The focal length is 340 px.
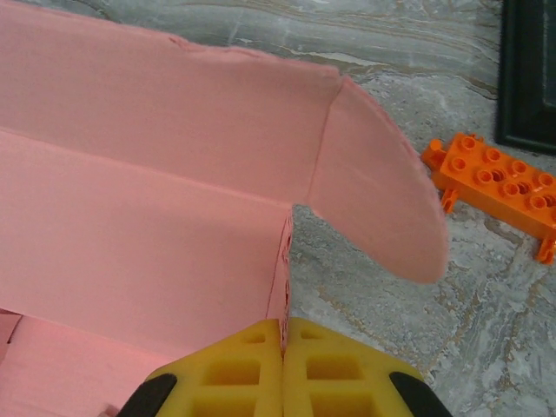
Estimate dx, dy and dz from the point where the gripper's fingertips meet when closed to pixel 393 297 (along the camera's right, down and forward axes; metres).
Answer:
(0.066, 0.017, 0.105)

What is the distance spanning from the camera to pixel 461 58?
0.25m

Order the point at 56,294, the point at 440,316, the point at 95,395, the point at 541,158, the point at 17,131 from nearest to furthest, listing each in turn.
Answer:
the point at 17,131 → the point at 56,294 → the point at 95,395 → the point at 440,316 → the point at 541,158

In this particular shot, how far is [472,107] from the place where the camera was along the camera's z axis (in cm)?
23.9

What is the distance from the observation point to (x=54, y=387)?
0.586 ft

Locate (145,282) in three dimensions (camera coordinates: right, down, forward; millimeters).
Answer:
(-54, 30, 136)

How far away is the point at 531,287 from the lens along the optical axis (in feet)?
0.66

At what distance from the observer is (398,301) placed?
19.8cm

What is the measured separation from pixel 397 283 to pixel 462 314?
0.04 m

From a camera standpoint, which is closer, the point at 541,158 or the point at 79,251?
the point at 79,251

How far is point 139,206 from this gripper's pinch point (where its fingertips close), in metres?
0.07

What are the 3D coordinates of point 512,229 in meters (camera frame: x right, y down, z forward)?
(0.146, 0.013, 0.211)

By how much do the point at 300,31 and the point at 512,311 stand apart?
0.784ft

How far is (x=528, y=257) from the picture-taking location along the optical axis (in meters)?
0.21

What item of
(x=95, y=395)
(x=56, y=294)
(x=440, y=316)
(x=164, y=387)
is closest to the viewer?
(x=164, y=387)

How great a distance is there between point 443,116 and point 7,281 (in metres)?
0.27

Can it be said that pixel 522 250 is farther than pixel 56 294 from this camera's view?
Yes

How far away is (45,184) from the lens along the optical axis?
127 millimetres

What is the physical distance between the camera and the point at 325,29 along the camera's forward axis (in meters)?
0.26

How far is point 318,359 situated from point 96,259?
10.5 cm

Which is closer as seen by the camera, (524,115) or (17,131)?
(17,131)

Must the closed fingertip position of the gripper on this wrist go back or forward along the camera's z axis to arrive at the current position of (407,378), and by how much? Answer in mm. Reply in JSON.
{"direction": "back", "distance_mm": 32}

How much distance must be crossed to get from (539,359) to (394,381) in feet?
0.61

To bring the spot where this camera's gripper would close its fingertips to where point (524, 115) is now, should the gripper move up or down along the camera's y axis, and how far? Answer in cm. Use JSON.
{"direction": "up", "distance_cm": 9.3}

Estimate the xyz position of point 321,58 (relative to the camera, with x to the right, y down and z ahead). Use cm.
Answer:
(3.2, -11.2, 25.2)

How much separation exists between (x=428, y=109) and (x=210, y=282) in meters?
0.20

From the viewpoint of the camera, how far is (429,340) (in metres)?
0.19
